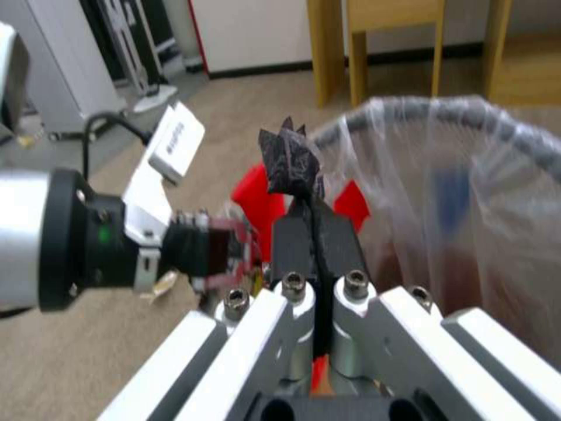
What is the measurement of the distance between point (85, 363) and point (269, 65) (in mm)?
1674

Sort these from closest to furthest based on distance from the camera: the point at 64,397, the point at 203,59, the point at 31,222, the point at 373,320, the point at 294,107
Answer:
the point at 373,320
the point at 31,222
the point at 64,397
the point at 294,107
the point at 203,59

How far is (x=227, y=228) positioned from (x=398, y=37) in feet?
5.35

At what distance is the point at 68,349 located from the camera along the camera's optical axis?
29.97 inches

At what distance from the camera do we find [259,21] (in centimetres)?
185.9

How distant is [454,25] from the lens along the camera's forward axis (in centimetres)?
143.2

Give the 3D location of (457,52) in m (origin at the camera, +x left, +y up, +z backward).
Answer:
(-0.917, 0.623, -1.468)

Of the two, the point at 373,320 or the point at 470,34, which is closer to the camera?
the point at 373,320

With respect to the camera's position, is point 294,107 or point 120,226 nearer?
point 120,226

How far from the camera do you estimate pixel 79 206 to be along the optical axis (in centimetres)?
17.1

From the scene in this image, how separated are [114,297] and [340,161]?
86.4 cm

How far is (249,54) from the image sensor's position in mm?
1993

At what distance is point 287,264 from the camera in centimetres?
9.8

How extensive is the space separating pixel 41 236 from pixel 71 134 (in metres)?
2.32

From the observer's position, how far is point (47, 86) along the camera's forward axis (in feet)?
6.10

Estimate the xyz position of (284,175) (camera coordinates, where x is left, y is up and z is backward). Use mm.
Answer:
(-2, 12, -119)

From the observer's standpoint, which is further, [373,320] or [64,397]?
[64,397]

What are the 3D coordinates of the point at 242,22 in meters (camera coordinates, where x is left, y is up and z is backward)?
(0.257, 0.964, -1.915)

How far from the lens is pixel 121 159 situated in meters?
1.57

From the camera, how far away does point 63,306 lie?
0.17 m

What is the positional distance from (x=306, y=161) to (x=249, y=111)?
154.8 centimetres

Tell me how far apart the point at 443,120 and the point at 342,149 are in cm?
7.1

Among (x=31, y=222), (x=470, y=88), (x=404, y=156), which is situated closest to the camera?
(x=31, y=222)
